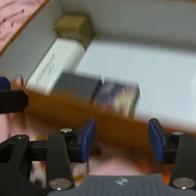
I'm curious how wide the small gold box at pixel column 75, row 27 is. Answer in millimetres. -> 55
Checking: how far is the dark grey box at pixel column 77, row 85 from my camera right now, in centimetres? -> 32.3
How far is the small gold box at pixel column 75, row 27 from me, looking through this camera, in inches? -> 14.8
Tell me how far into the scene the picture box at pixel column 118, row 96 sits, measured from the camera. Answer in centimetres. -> 31.0
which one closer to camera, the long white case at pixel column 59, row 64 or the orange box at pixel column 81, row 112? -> orange box
